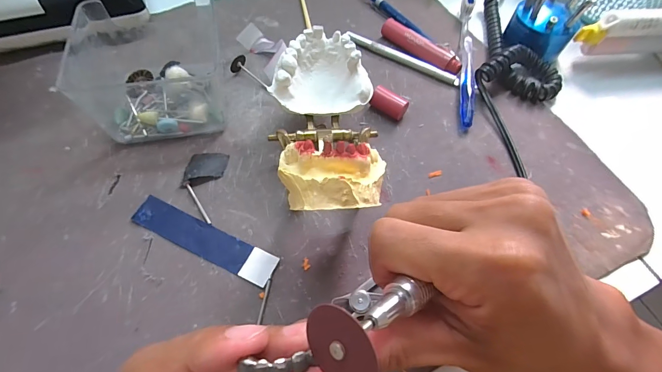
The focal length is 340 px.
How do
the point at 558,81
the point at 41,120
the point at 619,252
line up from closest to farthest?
the point at 619,252, the point at 41,120, the point at 558,81

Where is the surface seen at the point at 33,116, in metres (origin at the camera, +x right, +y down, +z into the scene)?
(-0.237, -0.055, 0.267)

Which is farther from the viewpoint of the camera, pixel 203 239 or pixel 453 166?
pixel 453 166

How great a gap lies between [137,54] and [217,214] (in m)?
0.18

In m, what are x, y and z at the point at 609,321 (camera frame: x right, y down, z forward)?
(0.129, 0.062, 0.156)

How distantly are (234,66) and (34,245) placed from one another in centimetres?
19.5

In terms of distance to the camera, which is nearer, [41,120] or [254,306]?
[254,306]

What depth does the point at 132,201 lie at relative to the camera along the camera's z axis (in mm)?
235

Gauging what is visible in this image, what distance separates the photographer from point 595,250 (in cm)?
23.4

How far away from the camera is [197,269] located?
21.4 centimetres

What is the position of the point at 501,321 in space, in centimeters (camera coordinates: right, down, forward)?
(5.9, 4.7, 11.6)

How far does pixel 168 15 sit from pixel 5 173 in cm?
19.8

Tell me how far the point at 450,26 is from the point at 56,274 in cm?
40.1

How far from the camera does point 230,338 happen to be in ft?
0.35

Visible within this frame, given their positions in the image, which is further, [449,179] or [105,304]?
[449,179]

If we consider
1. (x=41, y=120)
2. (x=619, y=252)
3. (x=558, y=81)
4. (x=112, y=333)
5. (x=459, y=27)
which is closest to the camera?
(x=112, y=333)

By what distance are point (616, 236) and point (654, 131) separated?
18.4 cm

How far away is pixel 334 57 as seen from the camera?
9.90 inches

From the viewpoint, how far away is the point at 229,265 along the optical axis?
8.48 inches

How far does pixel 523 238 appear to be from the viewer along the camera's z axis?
117 mm

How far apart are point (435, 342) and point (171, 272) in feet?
0.53

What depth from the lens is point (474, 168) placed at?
266 mm

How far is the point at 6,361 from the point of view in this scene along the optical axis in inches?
7.17
